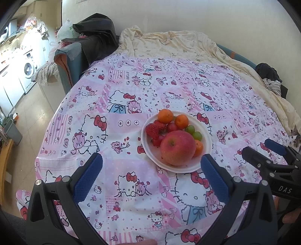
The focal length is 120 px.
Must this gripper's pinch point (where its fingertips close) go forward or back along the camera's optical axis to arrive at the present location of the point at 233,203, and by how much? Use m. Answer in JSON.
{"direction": "back", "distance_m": 0.089}

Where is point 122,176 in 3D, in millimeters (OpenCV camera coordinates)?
(-60, 116, 217)

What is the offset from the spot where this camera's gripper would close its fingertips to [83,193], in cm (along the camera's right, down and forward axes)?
(-5.1, 2.0, -6.7)

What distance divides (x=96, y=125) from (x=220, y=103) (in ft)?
1.590

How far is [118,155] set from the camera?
24.7 centimetres

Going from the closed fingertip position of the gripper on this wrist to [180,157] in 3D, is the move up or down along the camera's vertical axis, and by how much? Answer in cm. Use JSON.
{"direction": "down", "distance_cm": 4.1}

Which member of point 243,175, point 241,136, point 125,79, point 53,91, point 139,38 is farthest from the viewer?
point 139,38

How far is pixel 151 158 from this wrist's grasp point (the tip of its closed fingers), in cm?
12.6

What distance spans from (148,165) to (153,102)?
228mm

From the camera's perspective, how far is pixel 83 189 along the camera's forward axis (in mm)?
65

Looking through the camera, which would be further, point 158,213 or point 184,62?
point 184,62

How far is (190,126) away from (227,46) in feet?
4.647

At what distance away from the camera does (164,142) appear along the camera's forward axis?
0.806ft

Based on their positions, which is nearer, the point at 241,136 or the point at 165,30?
the point at 241,136

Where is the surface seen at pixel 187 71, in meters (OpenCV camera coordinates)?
(0.211, -0.284, 0.607)

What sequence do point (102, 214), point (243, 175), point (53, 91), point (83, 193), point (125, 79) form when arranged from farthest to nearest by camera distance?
point (53, 91) → point (125, 79) → point (243, 175) → point (102, 214) → point (83, 193)

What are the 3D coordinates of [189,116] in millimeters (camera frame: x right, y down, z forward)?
(124, -15, 355)

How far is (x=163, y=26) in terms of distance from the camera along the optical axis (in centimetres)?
113.7

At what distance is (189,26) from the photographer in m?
1.129

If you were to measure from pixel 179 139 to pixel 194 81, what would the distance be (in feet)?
1.351

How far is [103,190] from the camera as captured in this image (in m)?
0.193

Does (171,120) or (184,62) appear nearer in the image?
(171,120)

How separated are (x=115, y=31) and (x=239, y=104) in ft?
4.762

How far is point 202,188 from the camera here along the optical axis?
21.4cm

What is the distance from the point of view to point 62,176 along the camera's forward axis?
0.176m

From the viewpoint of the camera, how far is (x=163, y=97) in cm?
42.1

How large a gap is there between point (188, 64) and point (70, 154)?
854 millimetres
